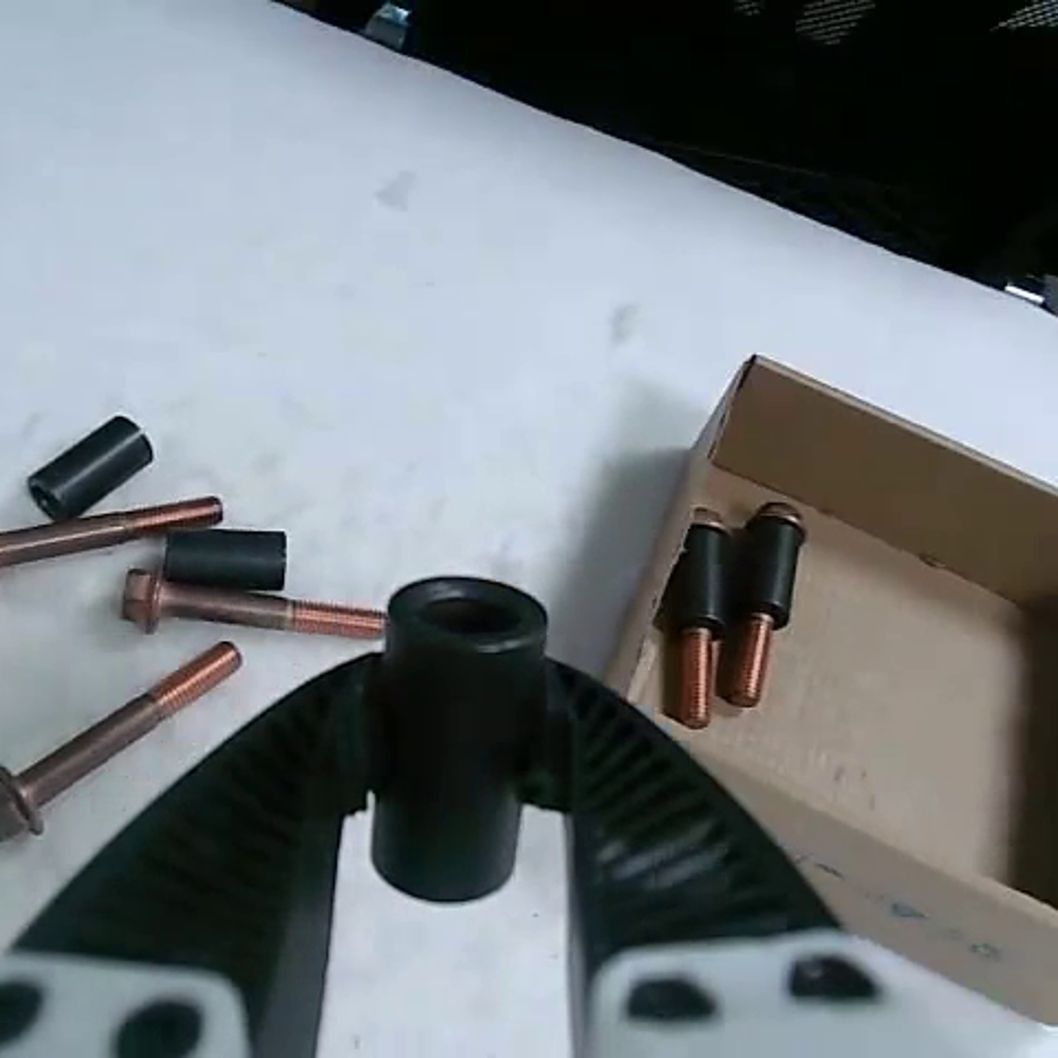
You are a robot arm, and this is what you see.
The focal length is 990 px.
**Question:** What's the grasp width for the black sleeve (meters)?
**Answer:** about 0.021 metres

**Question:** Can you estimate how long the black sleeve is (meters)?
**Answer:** about 0.043 metres

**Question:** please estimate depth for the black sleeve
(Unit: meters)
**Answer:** about 0.116 metres

